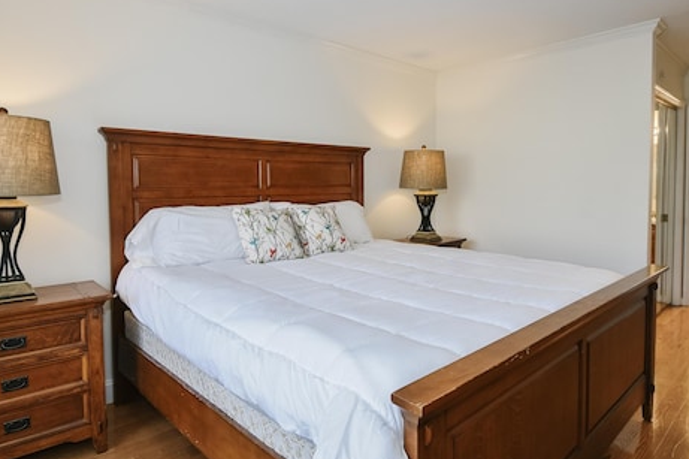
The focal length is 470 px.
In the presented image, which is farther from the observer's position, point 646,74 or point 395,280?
point 646,74

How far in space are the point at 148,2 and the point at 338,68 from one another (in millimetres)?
1551

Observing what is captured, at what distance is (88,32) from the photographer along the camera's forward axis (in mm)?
2496

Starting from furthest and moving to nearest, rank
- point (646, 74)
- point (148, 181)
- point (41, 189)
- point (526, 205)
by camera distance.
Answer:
point (526, 205), point (646, 74), point (148, 181), point (41, 189)

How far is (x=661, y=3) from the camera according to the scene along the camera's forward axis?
115 inches

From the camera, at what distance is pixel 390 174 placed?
428 cm

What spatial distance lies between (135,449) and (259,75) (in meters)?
2.38

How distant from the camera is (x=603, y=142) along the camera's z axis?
3.62 m

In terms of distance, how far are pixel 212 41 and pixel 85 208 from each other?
4.37ft

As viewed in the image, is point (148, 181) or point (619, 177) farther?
point (619, 177)

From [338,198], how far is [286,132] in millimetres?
696

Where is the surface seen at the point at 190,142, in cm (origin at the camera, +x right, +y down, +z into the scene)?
(-96, -54, 286)

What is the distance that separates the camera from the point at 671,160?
181 inches

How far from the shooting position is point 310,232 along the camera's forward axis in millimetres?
2939

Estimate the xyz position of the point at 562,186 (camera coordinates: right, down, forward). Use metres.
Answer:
(1.79, -0.36, 3.88)

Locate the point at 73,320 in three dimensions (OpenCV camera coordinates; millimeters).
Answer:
(-1204, 402, 2082)

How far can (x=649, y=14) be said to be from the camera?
3098mm

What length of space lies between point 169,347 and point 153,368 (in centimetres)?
27

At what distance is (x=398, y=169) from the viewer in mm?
4351

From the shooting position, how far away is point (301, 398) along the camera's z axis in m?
1.31

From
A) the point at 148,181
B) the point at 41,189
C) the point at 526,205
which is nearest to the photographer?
the point at 41,189

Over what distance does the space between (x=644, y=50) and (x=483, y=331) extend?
2992 millimetres

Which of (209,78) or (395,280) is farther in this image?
(209,78)
